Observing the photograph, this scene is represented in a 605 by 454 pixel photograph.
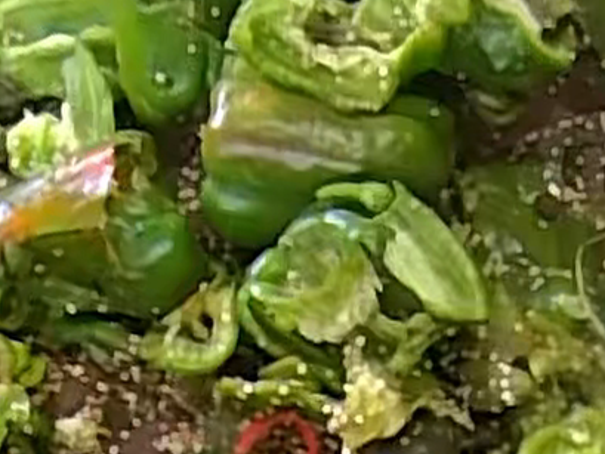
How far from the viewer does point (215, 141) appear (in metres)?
0.52

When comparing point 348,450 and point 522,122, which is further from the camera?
point 522,122

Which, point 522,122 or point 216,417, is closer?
point 216,417

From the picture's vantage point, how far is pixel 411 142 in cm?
52.4

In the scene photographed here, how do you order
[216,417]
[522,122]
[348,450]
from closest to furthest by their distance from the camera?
[348,450], [216,417], [522,122]

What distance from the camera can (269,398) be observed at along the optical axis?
0.49 meters

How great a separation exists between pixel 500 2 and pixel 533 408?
0.18 meters

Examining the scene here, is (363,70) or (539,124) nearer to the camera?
(363,70)

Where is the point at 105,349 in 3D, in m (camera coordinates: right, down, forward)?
(-0.094, 0.059, 0.544)

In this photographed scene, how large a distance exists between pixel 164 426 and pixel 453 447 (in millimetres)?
137

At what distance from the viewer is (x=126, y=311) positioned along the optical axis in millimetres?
546

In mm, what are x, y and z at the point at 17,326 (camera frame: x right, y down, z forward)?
(-134, 47, 538)

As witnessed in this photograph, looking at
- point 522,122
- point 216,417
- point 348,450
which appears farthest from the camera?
point 522,122

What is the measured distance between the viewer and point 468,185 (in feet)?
1.85

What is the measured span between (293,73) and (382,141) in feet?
0.17

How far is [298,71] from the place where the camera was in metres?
0.53

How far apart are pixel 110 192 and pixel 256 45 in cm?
9.4

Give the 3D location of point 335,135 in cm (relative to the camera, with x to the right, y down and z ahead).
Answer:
(1.5, -4.1, 52.0)

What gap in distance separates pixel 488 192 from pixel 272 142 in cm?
11.5

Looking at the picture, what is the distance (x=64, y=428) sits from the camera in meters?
0.54

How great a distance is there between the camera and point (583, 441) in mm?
477

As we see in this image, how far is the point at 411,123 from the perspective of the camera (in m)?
0.53

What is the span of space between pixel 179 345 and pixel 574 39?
0.23m
